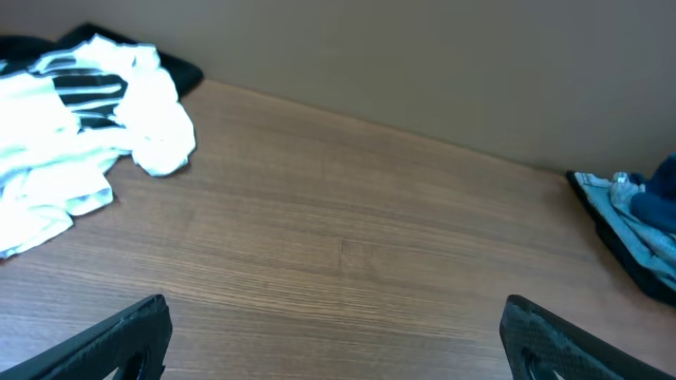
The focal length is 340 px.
Relative to my gripper, is the white cloth at x=59, y=154 on the left or the right? left
After going 50 cm forward, am I still short of the white cloth at x=59, y=154? Return a boolean. False
